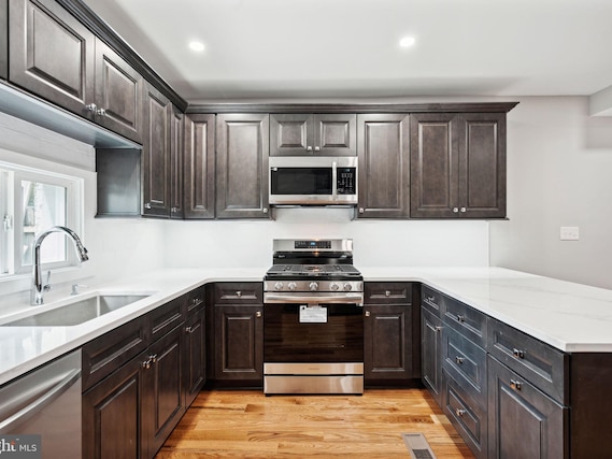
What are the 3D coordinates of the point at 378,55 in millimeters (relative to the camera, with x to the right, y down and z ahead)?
(523, -1261, 2551)

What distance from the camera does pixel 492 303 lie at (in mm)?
1744

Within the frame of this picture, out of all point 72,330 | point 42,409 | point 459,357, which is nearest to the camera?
point 42,409

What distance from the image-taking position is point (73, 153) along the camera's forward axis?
86.5 inches

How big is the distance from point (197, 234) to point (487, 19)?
111 inches

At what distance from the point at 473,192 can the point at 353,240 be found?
1.12m

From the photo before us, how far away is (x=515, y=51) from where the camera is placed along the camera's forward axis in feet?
8.17

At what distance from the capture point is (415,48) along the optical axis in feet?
8.03

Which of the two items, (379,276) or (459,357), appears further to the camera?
(379,276)

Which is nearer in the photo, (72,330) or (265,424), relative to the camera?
(72,330)

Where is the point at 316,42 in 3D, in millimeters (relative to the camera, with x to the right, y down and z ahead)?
(73, -1257, 2374)

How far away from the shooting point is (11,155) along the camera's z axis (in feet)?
5.74

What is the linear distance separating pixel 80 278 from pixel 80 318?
0.33 meters

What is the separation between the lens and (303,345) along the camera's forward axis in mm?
2729

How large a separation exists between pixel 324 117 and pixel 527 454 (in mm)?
2580

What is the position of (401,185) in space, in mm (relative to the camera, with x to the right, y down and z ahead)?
(823, -379, 3024)

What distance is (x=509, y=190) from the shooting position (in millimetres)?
3286

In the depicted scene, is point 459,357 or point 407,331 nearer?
point 459,357

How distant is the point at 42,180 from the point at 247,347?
5.77 feet

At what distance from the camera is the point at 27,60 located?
135cm

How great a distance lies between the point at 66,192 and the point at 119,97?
2.34ft

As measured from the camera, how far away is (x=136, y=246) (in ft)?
9.59

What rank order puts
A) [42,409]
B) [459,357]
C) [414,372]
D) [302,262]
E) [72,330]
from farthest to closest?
[302,262] > [414,372] > [459,357] > [72,330] > [42,409]
